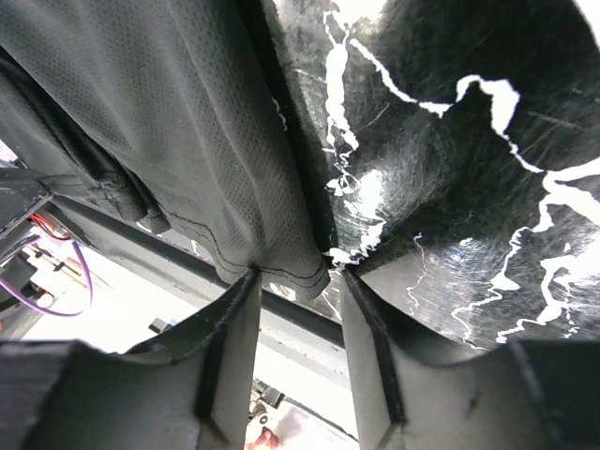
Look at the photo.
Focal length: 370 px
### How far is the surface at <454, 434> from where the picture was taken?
Around 1.8 inches.

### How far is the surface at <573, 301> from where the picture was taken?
Around 3.7 inches.

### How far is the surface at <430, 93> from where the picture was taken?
Around 2.7 inches.

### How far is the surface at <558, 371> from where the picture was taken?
Around 1.3 inches.

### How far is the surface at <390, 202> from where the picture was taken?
Around 3.9 inches.

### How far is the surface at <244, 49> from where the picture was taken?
Around 3.1 inches.

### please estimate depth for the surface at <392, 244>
The surface at <392, 244> sits about 4.5 inches away.

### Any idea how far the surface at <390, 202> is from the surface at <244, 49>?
About 2.1 inches.

